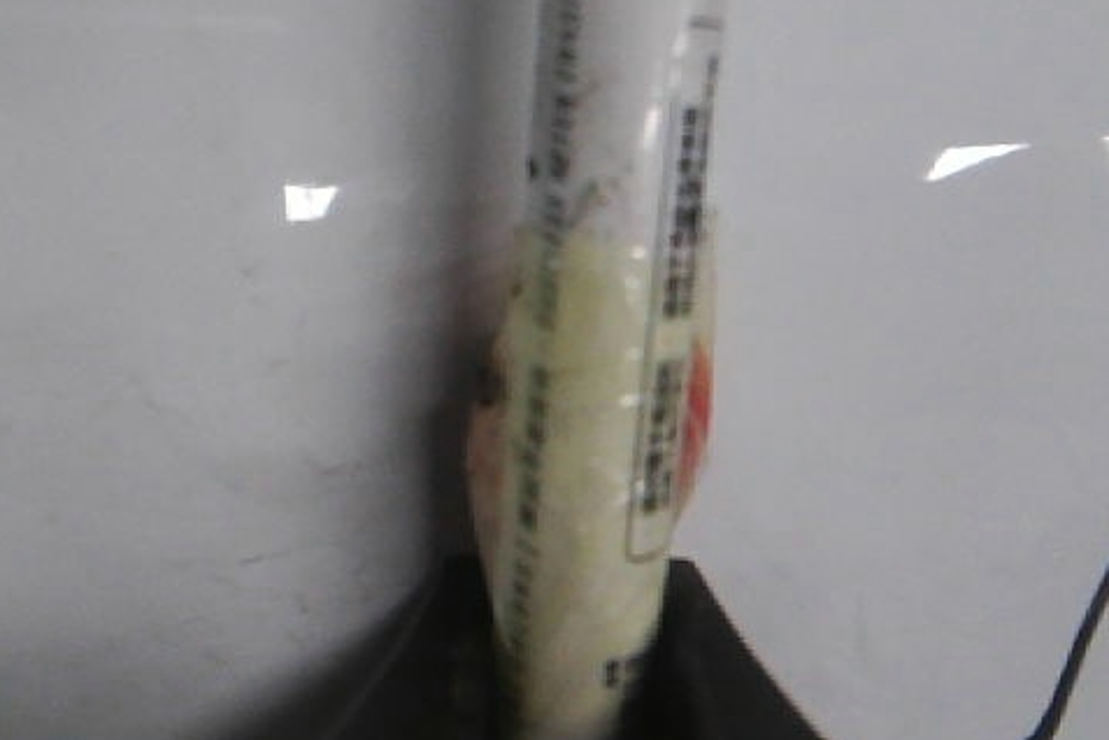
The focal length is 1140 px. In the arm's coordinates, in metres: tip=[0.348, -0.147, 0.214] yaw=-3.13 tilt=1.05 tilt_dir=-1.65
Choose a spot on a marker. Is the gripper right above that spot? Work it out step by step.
Marker: pixel (605, 271)
Where the gripper would land: (567, 642)
Error right in the picture ≈ -0.007 m, after correcting for the viewing angle (in raw pixels, the point is right of the landing spot)
Error up in the picture ≈ 0.005 m
Picture right, in the arm's axes = (cos(yaw), sin(yaw)) = (cos(-3.13), sin(-3.13)) = (-1.000, -0.012)
Picture up, in the arm's axes = (-sin(yaw), cos(yaw)) = (0.012, -1.000)
Move = error right × picture right + error up × picture up = -0.007 × (-1.000, -0.012) + 0.005 × (0.012, -1.000) = (0.007, -0.005) m
Goal = tip + move = (0.348, -0.147) + (0.007, -0.005) = (0.355, -0.152) m
Distance to move = √(0.007² + (-0.005)²) = 0.009 m
Lined up (within 0.02 m)? 0.009 < 0.02, so yes
